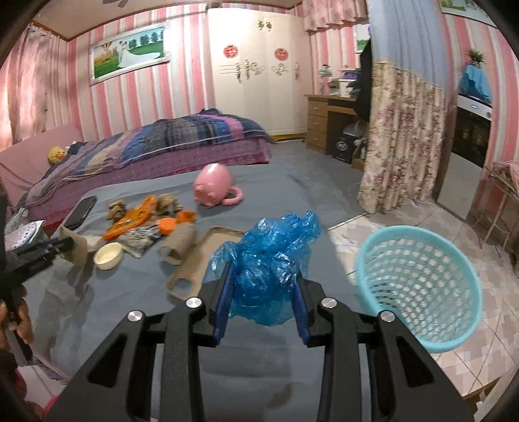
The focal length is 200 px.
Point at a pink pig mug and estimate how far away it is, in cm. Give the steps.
Location: (213, 183)
Opposite edges: (215, 163), (219, 204)
Apparent size = sqrt((219 - 215)^2 + (204 - 163)^2) = 41 px
Real size: about 8.7 cm
Depth = focal length * real size / apparent size = 200 * 8.7 / 41 = 42.4 cm
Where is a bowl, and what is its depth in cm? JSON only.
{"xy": [107, 258], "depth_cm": 27.6}
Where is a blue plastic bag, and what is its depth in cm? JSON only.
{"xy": [271, 254], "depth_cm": 12.2}
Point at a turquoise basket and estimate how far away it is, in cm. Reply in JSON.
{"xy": [411, 273], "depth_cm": 32.2}
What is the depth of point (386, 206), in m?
1.140
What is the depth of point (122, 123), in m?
2.288
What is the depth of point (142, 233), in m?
0.324
